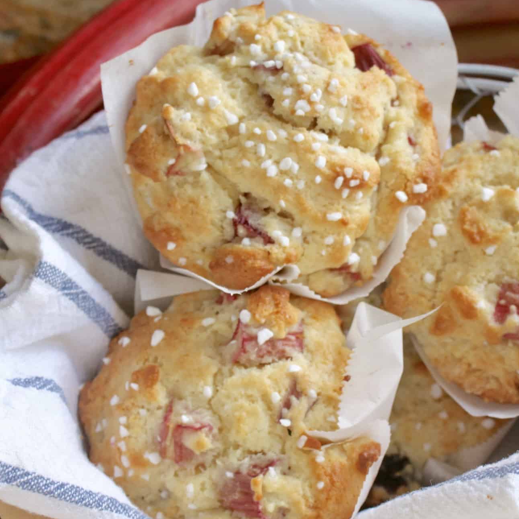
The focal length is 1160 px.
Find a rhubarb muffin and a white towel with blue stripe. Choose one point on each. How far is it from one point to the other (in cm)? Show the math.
Rhubarb muffin: at (278, 152), depth ≈ 31.5 cm
White towel with blue stripe: at (92, 302), depth ≈ 33.4 cm
Difference across the image ≈ 6.8 cm
Depth difference = 33.4 - 31.5 = 1.9 cm
Total distance = √(difference across the image² + depth difference²) = √(6.8² + 1.9²) = 7.1 cm
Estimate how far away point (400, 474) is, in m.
0.339
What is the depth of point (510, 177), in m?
0.337
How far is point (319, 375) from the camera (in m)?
0.318
